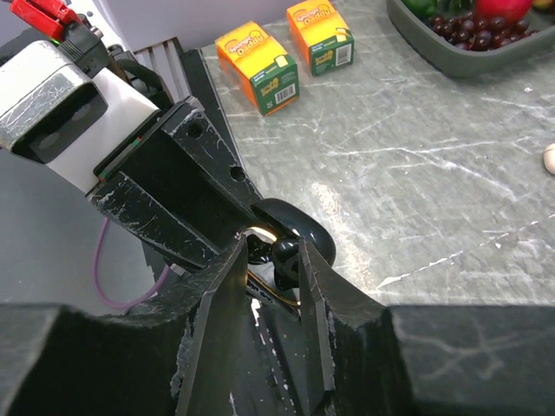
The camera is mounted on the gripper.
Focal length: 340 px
I want to know how far the point at 481,295 is from the camera. (in centimeters)
About 39.0 cm

Find out if the point at 230,289 is farther than 6.3 cm from the camera
Yes

How far does the point at 230,289 sit from the point at 377,159? (in centimeters)
About 40.4 cm

What distance separates the point at 68,237 from the camera? (in centimeters)
About 48.0 cm

How far off is the point at 389,179 from whoever took this picture? (in centimeters)
About 46.5 cm

Which is further into the scene, the point at 289,354 or the point at 516,94?
The point at 516,94

Camera-to-point at 377,159 range? (in centimeters)
About 48.0 cm

